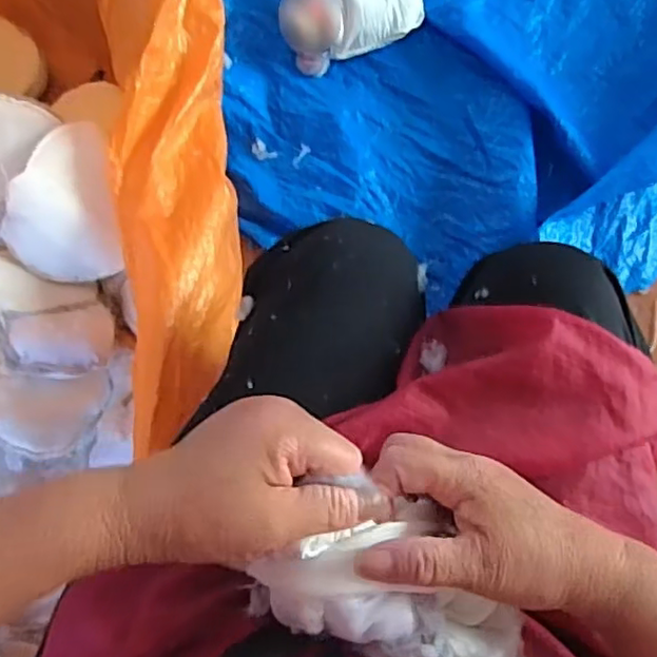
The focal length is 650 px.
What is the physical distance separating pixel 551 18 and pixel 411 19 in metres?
0.18

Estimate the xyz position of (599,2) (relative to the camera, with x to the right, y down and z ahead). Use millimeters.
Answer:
(358, -429, 818)

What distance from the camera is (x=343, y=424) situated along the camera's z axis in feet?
1.35

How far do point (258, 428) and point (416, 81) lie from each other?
2.265ft

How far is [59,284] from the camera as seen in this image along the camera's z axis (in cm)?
76.9

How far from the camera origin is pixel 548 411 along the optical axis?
0.41 meters

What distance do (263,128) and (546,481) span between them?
615 mm

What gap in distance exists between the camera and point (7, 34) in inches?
33.70

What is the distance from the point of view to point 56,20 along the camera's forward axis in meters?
0.89

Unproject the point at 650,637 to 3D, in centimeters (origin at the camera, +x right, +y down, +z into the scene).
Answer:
(15.1, 14.4, 29.6)

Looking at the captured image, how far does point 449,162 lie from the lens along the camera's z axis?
821 millimetres

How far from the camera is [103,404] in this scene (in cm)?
77.2

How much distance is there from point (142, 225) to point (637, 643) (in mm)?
571

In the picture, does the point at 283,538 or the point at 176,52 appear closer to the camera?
the point at 283,538

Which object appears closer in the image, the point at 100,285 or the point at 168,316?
the point at 168,316

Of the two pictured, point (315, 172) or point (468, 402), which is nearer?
point (468, 402)

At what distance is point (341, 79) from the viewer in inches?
33.47

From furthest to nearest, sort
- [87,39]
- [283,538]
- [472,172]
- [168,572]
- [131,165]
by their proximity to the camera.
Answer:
[87,39] → [472,172] → [131,165] → [168,572] → [283,538]

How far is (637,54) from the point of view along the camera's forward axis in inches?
32.03

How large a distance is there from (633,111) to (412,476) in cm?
68.7

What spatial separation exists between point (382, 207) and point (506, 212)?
158 mm

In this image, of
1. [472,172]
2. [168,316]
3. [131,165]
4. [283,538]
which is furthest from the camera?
[472,172]

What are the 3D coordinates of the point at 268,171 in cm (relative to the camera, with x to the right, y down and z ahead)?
(-7.6, -20.3, 83.8)
